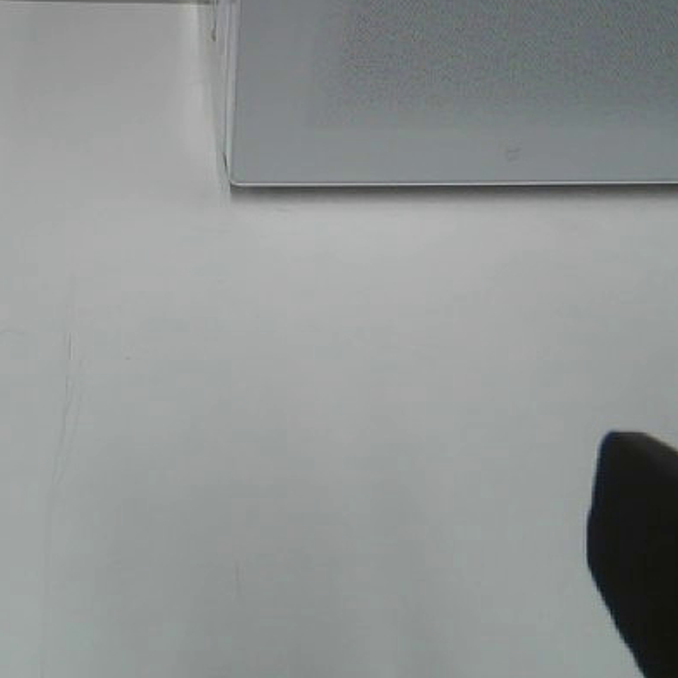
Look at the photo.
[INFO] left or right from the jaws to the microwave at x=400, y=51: right
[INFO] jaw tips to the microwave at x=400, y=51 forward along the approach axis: 14 in
